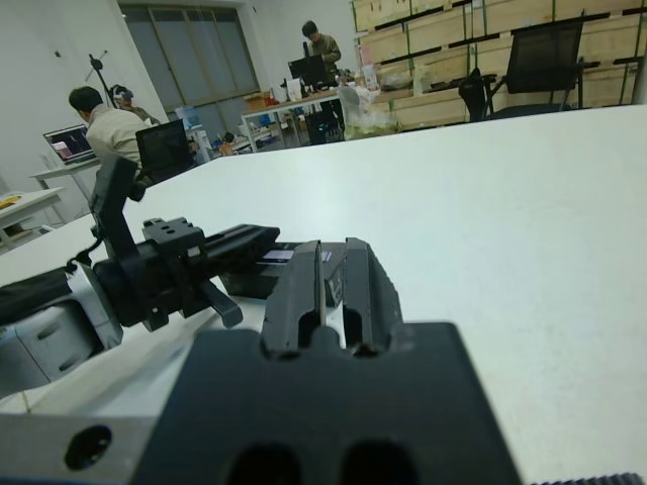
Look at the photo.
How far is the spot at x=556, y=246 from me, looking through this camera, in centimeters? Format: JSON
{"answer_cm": 22.9}

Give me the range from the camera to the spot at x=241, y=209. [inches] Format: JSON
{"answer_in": 18.7}

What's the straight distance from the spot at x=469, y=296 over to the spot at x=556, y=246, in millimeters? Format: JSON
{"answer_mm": 88}

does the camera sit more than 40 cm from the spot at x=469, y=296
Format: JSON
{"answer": false}

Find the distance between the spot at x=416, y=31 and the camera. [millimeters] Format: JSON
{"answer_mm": 2366}

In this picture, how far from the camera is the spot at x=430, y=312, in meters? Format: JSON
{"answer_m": 0.200}

